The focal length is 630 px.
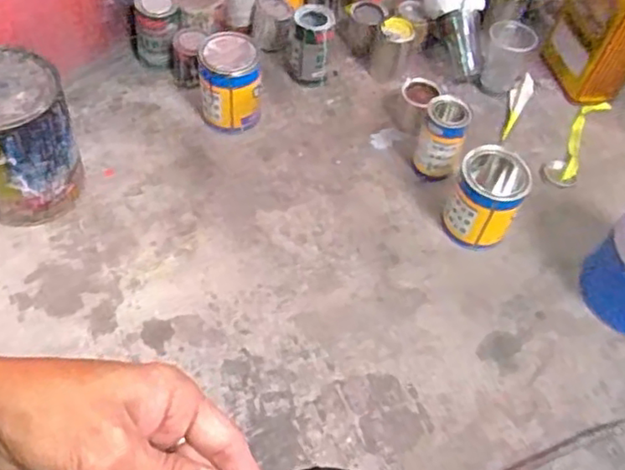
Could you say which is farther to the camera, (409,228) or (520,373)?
(409,228)

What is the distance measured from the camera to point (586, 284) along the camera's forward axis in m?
0.939

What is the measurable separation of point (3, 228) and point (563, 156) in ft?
3.021

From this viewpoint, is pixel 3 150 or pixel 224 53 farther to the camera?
pixel 224 53

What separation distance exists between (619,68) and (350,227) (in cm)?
61.5

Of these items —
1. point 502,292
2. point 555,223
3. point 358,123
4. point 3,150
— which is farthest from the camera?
point 358,123

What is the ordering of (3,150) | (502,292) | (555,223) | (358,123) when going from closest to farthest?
(3,150) < (502,292) < (555,223) < (358,123)

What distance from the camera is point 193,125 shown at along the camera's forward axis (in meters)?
1.087

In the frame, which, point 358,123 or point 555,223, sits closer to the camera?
point 555,223

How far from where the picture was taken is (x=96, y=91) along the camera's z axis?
3.639ft

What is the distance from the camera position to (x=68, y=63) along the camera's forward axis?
1.067 m

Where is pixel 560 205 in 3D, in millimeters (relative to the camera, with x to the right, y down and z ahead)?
(415, -50, 1056)

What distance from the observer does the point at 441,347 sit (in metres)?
0.884

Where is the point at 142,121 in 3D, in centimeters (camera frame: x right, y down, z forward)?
(-29.1, -19.5, 107.9)

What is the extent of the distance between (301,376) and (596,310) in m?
0.448

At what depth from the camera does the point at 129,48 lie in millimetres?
1124

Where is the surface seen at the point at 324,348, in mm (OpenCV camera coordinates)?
(17, 156, 868)

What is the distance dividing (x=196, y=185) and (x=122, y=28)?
1.089ft

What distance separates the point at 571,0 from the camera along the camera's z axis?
117.3 centimetres

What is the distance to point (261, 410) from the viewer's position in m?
0.816

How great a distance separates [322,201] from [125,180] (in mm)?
318

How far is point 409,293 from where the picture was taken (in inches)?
36.48

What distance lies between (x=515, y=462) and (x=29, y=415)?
68.7 centimetres
